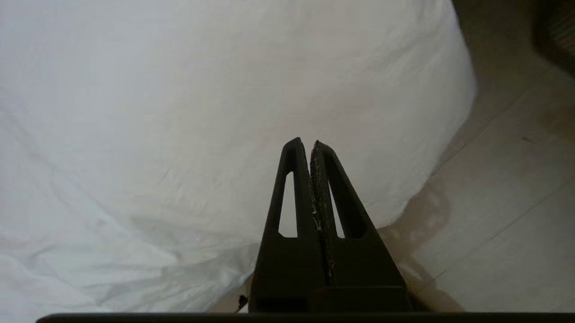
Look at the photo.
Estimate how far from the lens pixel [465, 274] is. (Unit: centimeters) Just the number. 75.7
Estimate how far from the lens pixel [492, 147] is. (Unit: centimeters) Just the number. 67.5
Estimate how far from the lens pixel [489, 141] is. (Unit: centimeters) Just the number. 67.4
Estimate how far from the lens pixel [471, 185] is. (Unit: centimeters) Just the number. 70.4
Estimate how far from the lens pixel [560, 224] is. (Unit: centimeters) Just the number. 66.5
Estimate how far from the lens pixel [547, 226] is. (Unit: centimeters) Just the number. 67.4
